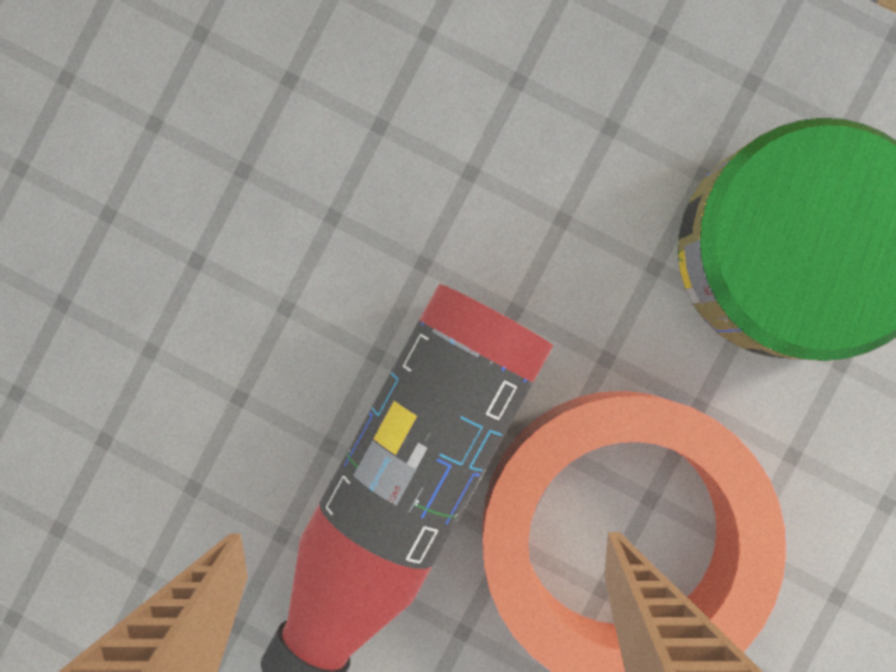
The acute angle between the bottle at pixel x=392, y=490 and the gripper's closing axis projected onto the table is 61°.
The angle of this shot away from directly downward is 2°.
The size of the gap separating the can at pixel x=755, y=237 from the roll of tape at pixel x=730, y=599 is 30 millimetres.
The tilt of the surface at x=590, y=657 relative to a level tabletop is 0°.
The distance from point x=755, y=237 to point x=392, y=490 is 151 millimetres.
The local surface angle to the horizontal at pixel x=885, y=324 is 1°.
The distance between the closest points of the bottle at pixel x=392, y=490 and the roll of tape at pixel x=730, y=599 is 6 millimetres.
